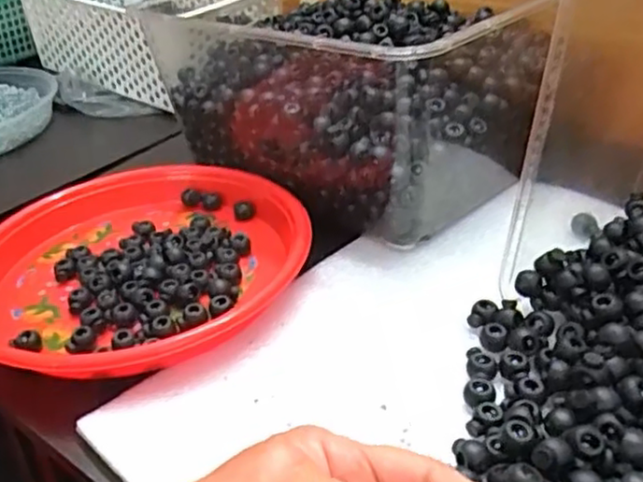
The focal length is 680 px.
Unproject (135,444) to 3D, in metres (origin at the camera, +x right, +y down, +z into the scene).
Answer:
(-0.100, 0.110, 0.358)

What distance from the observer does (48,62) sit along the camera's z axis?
0.801m

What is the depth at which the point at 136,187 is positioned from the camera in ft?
1.800

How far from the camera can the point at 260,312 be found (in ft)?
1.375

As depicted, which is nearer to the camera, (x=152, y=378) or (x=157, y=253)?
(x=152, y=378)

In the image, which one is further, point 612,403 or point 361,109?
point 361,109

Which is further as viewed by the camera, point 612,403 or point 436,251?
point 436,251

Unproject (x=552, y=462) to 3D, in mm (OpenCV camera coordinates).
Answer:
(95, 92, 295)

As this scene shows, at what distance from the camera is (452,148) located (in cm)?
45.5

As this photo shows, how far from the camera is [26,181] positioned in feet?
2.174

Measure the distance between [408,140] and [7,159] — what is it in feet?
1.421

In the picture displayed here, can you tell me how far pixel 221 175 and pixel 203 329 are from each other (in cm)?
19.6

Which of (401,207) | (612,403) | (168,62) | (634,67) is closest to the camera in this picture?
(612,403)

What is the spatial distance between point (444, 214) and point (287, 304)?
0.433ft

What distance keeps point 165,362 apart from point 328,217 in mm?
177

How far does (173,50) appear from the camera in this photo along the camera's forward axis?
68.0 centimetres

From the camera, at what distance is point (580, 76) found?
1.795ft

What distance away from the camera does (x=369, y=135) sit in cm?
45.6

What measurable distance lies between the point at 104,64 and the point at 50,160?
0.442ft

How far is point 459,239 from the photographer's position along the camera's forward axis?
48.1 centimetres

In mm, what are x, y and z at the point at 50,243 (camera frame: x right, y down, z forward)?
(-210, 2, 504)

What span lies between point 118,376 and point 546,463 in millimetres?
226

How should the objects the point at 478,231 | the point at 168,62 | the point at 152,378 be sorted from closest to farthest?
the point at 152,378
the point at 478,231
the point at 168,62
